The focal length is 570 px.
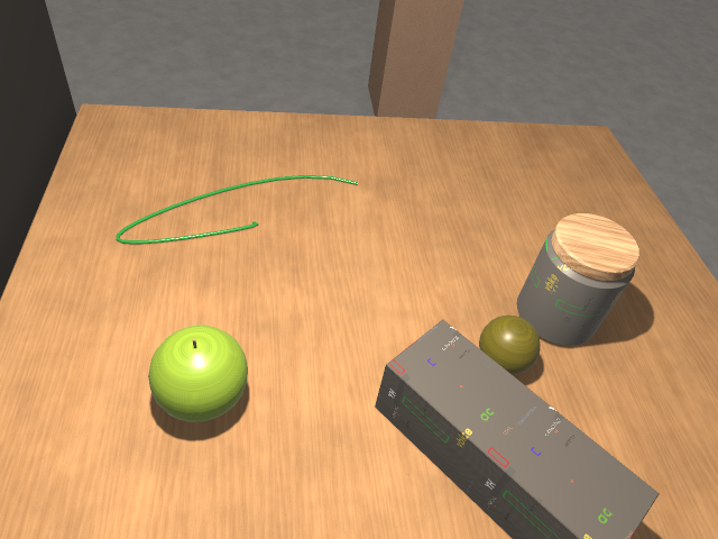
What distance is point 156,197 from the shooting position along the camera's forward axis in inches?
26.55

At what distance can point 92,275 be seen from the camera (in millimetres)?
583

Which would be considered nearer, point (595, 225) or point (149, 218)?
point (595, 225)

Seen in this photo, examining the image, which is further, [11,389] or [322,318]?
[322,318]

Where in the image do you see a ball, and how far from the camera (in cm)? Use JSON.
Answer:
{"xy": [511, 343], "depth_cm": 52.0}

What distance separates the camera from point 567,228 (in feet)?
1.77

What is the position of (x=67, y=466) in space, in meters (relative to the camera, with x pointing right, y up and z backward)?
(-0.229, -0.155, -0.449)

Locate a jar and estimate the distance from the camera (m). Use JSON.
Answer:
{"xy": [578, 277], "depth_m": 0.522}

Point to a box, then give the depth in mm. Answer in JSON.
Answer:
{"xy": [507, 444], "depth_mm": 429}

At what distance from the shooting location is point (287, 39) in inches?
93.22

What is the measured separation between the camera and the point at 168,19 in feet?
7.77

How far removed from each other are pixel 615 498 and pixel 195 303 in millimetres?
406

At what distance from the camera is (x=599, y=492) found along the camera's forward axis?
16.20 inches

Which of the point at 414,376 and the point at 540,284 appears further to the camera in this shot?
the point at 540,284

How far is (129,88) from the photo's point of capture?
6.512 feet

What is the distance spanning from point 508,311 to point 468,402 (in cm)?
19.0

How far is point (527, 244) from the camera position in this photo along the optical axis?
693 mm

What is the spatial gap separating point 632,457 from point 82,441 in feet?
1.55

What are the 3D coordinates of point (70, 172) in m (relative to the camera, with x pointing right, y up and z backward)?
(-0.348, 0.117, -0.687)

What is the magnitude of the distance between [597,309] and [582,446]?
6.11 inches
